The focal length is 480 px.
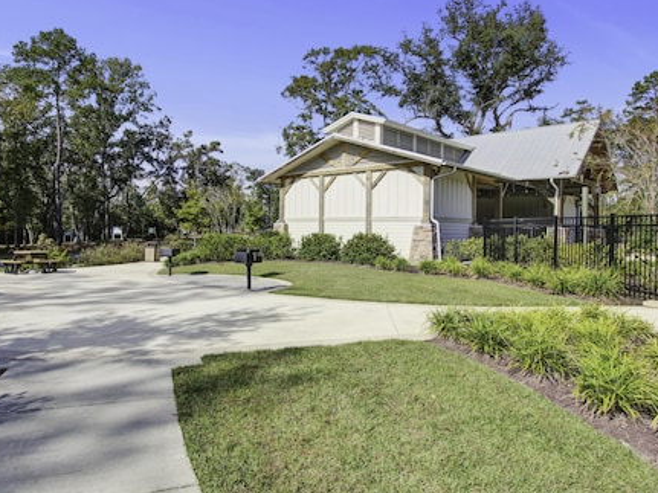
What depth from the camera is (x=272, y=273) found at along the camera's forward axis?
14513 mm

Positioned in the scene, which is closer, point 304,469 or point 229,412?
point 304,469

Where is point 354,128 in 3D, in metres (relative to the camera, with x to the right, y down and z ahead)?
(1.03, -5.04, 20.98)

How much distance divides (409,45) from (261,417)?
43173 mm

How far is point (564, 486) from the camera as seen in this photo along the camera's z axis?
301 centimetres

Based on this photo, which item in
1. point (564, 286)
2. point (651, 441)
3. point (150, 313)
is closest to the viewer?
point (651, 441)

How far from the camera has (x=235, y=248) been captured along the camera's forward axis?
19.5 metres

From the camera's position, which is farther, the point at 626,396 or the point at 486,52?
the point at 486,52

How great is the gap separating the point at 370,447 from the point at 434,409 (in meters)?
0.91

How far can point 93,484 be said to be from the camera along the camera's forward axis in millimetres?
2683

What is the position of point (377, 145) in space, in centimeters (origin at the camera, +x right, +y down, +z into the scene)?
(177, -381, 1860)

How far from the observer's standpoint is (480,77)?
139ft

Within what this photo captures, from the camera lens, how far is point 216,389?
4278 mm

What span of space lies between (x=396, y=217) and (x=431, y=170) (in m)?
2.17

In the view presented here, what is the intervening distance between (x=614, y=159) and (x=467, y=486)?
77.6 ft

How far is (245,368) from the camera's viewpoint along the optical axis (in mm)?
4910

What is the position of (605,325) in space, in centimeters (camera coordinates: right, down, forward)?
(312, 91, 586)

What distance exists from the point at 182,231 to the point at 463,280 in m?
29.4

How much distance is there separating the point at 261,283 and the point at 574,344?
8.22 metres

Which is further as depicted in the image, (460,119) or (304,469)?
(460,119)

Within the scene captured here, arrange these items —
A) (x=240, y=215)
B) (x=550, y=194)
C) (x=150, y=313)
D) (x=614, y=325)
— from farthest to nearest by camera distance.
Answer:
(x=240, y=215) > (x=550, y=194) > (x=150, y=313) > (x=614, y=325)

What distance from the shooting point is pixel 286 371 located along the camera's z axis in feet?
15.9

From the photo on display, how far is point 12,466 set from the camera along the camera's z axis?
282 cm
